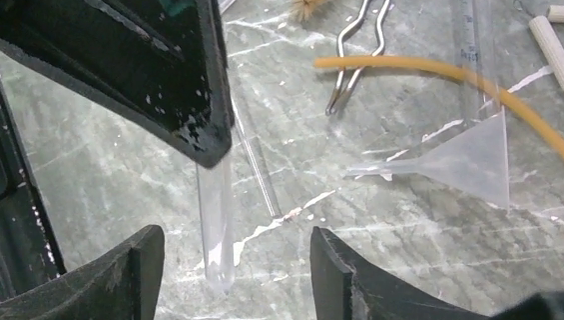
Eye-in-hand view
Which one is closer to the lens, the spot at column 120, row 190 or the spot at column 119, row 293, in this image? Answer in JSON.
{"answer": "spot at column 119, row 293"}

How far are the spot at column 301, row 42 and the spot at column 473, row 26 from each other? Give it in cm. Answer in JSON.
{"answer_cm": 12.3}

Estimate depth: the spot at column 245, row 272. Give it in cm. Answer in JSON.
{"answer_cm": 30.9}

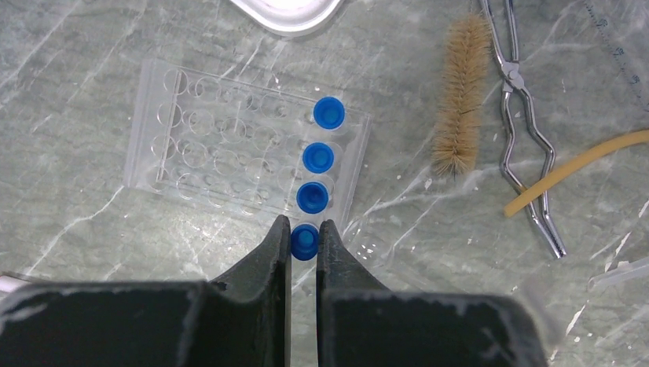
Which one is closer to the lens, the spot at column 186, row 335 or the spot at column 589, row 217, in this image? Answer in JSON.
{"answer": "spot at column 186, row 335"}

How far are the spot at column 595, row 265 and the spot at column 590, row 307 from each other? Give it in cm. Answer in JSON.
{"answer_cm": 3.1}

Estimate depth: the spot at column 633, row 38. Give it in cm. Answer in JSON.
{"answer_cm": 21.0}

